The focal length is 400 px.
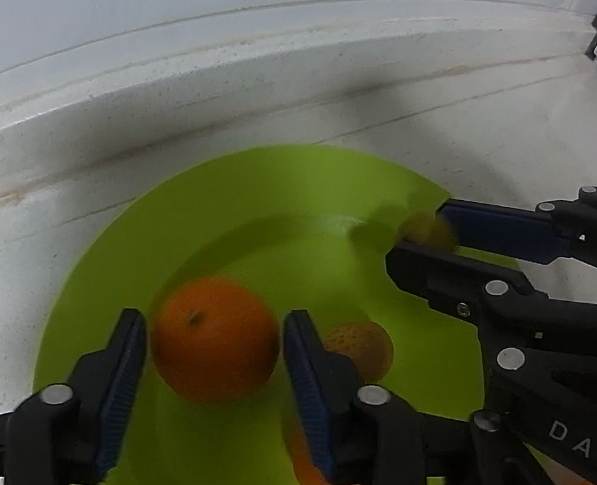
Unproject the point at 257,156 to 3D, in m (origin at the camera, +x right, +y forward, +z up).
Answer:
(-0.018, 0.178, 0.039)

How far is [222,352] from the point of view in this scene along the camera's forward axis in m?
0.10

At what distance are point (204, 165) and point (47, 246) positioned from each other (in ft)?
0.27

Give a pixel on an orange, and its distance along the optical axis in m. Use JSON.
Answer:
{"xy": [214, 339], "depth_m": 0.102}

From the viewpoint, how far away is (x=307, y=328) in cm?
11.0

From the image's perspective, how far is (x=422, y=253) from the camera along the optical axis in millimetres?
130

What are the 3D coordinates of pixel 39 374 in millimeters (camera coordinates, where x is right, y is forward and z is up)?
(-88, 113, -49)

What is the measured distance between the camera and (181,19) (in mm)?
156

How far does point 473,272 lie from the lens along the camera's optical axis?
0.12 meters

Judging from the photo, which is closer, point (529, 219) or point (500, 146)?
point (529, 219)

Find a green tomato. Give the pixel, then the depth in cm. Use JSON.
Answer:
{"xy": [425, 229], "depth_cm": 15.0}

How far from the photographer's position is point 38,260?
0.15 metres

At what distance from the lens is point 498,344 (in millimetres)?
90

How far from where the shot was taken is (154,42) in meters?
0.16

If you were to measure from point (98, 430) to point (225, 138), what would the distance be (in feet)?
0.56

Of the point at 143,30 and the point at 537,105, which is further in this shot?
the point at 537,105

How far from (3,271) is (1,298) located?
0.01m

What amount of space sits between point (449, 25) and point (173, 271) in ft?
0.82

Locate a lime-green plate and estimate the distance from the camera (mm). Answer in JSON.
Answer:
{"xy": [219, 206], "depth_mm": 166}

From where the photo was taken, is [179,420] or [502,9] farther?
[502,9]
